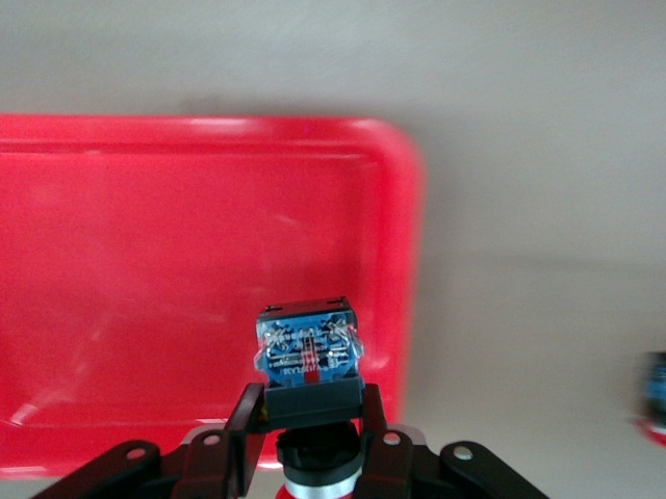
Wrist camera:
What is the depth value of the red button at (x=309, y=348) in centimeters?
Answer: 14.8 cm.
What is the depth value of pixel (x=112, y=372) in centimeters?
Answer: 30.2 cm.
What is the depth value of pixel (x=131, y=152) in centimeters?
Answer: 24.0 cm.
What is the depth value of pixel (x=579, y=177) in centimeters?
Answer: 26.6 cm.
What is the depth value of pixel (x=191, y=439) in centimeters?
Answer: 13.1 cm.
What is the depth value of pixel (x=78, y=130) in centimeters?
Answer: 21.1 cm.
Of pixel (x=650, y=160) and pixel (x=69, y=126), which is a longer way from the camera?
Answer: Pixel (x=650, y=160).
